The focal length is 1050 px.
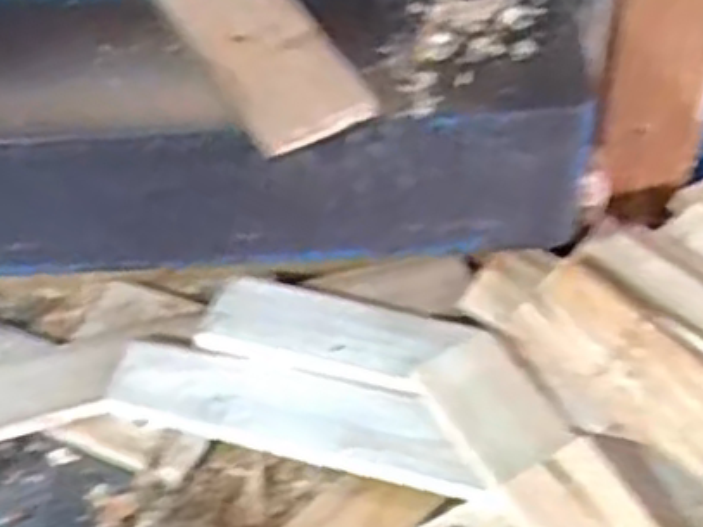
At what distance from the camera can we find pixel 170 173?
663mm

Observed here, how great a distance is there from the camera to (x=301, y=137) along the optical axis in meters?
0.605

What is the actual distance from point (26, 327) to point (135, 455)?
166 mm

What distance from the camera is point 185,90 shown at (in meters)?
0.655

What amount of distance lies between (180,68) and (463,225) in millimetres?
205

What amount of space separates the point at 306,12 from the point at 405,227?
148 mm

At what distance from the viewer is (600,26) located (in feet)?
2.514

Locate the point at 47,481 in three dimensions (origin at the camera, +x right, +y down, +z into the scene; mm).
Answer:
(-228, 163, 768)

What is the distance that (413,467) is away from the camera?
725mm

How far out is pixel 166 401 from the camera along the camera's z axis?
74.0 cm

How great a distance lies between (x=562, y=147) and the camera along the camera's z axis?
2.104ft

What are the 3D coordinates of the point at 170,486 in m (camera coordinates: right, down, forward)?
(-0.134, 0.165, 0.758)

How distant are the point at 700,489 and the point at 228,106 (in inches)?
15.50

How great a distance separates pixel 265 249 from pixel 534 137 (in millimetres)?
195

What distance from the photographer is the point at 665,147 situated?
2.744ft

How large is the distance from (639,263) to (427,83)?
0.260 meters

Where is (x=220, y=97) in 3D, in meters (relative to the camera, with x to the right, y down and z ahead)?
(-0.079, -0.098, 0.647)

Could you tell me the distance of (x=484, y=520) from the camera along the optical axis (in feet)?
2.309
